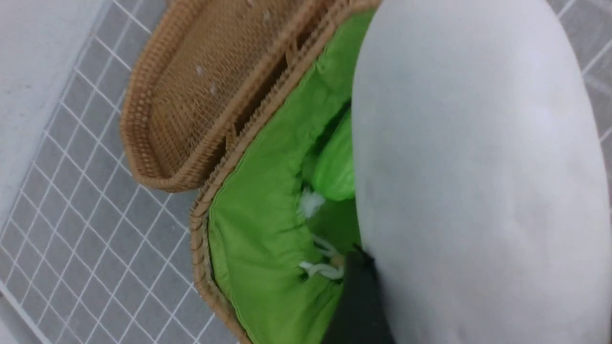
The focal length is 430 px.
Query: checking depth order, the spot at (587, 151) or the spot at (17, 112) nearer the camera? Reply in plain English.
Result: I'd say the spot at (587, 151).
Query: What's the difference between how far the spot at (16, 17) is and how far the spot at (261, 74) is from the camera? Roughly is fine. Reply in plain English.
Result: Depth difference is 14 centimetres.
Query: Find the depth of the spot at (427, 22). Roughly is fine. Reply in plain English.
Result: Approximately 9 centimetres.
Query: Give the depth of the spot at (97, 244) relative to the camera. Roughly is fine. Reply in plain English.
Result: Its depth is about 53 centimetres.
Query: How far off is the spot at (183, 84) from whoever took this picture? Roughly is fine. Reply in plain English.
Result: It's roughly 43 centimetres from the lens.
Query: What's the distance between the spot at (261, 74) and the spot at (17, 112)? Roughly is fine. Reply in plain English.
Result: 38 centimetres
